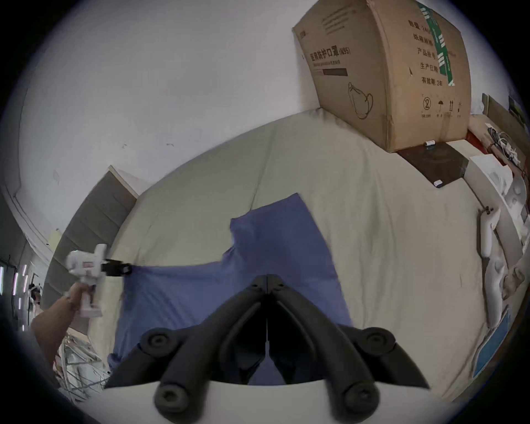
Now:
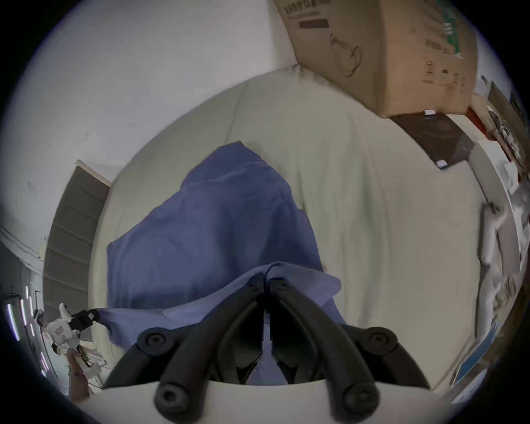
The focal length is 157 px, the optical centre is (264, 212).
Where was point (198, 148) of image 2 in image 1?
[234, 175]
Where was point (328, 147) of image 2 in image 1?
[344, 178]
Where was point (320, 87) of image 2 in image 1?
[339, 128]
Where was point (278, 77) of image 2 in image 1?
[304, 120]
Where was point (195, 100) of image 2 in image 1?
[230, 134]
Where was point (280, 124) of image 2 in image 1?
[306, 160]
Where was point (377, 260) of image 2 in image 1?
[385, 262]
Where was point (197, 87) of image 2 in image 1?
[233, 122]
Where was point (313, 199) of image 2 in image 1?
[332, 217]
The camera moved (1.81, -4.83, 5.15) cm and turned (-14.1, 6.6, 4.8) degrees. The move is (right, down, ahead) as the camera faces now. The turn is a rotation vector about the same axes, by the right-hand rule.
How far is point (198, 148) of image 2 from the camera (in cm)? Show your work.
In image 1: (234, 175)
Lens distortion: too large to triangulate
Depth by eye ≈ 39.7 cm
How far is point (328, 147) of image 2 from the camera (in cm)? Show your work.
In image 1: (344, 178)
Lens distortion: too large to triangulate
Depth by eye ≈ 25.1 cm
